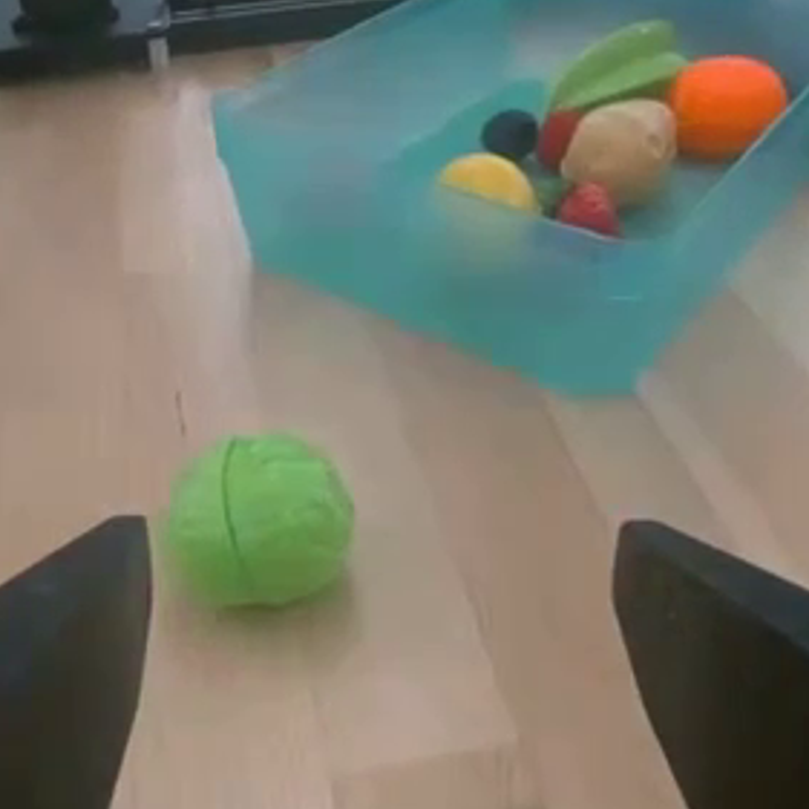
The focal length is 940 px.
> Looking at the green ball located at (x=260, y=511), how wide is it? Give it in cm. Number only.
5.0
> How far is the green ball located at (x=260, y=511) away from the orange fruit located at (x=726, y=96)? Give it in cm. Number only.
31.4
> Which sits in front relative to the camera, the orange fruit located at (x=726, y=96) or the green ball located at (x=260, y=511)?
green ball
